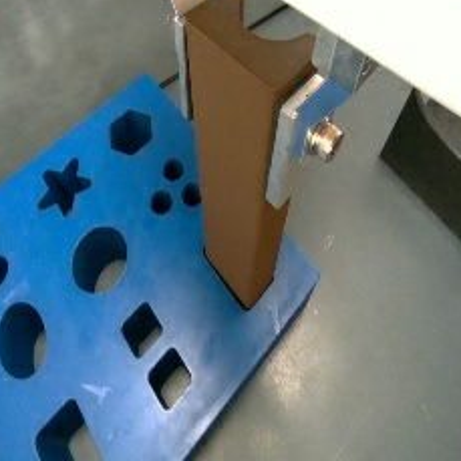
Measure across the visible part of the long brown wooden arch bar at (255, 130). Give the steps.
Physical span ≈ 13.9 cm
Opposite edges: (249, 31), (265, 289)
Span in pixels = √((265 - 249)² + (289 - 31)²) = 258 px
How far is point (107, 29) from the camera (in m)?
0.347
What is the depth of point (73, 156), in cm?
28.5
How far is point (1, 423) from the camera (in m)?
0.200
